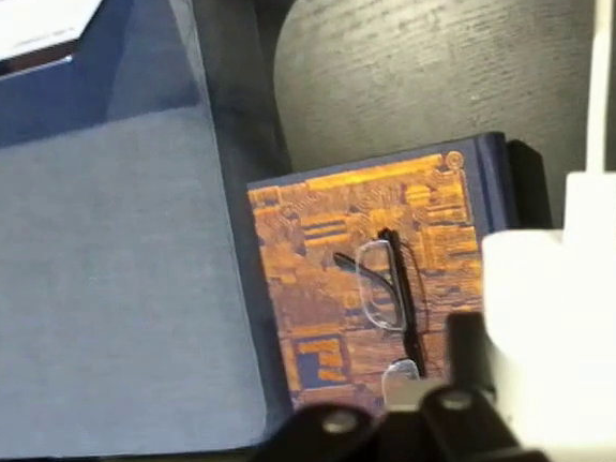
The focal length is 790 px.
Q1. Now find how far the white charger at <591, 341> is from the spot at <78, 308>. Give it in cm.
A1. 91.6 centimeters

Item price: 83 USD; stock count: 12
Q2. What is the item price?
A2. The item price is 83 USD.

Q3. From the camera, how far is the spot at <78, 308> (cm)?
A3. 100.1 centimeters

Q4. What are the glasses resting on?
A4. The glasses are resting on a dark blue book with an orange pattern.

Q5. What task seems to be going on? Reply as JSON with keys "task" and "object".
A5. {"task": "reaching toward an item, possibly to pick it up", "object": "glasses"}

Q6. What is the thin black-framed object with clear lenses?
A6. It is a pair of glasses.

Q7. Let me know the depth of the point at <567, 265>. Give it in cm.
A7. 15.1 centimeters

